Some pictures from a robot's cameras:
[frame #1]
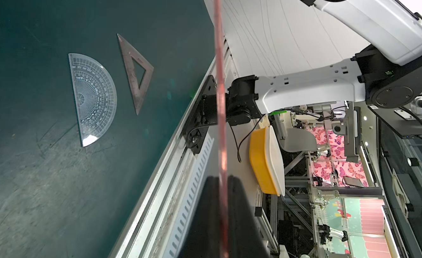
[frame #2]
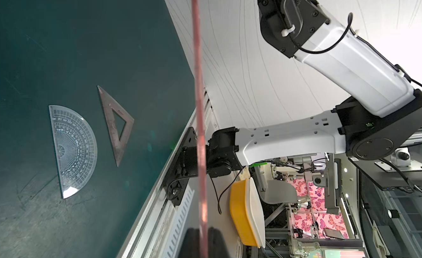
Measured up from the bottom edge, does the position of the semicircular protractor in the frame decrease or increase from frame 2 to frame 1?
increase
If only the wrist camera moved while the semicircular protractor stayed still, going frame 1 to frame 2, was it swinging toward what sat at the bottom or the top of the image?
the top
